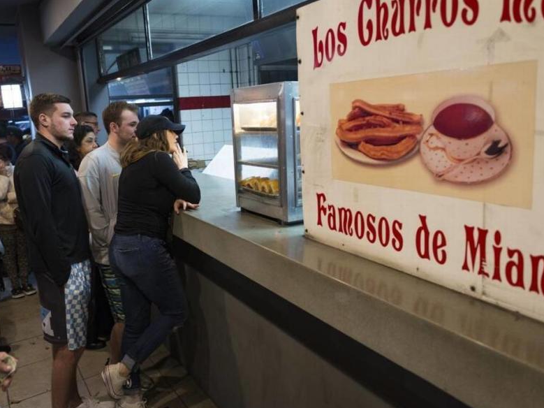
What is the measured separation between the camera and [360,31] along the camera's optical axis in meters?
1.61

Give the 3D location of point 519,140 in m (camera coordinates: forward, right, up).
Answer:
(1.19, 0.64, 0.16)

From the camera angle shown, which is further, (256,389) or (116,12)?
(116,12)

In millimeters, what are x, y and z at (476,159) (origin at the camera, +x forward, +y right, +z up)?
(1300, 575, 125)

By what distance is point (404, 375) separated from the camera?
161 cm

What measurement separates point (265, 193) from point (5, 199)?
11.7ft

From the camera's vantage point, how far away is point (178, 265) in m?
3.31

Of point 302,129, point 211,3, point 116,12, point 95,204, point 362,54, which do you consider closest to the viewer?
point 362,54

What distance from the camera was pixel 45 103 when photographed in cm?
265

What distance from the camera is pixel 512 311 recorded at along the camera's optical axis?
126 cm

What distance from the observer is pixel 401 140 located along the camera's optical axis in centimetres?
151

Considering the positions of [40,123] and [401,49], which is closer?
[401,49]

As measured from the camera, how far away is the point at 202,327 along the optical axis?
309 centimetres

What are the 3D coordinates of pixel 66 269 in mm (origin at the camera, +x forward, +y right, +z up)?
(2525, -1147, -365)

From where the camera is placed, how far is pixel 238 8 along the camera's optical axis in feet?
11.8

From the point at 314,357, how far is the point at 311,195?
72 centimetres

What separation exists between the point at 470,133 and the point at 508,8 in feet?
1.07

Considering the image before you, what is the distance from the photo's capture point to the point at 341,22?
66.7 inches

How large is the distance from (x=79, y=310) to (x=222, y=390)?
1.05 m

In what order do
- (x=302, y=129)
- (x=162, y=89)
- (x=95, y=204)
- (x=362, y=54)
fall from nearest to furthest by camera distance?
(x=362, y=54) < (x=302, y=129) < (x=95, y=204) < (x=162, y=89)

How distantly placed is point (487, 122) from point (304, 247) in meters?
0.92

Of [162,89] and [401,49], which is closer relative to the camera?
[401,49]

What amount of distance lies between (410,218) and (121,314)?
7.56ft
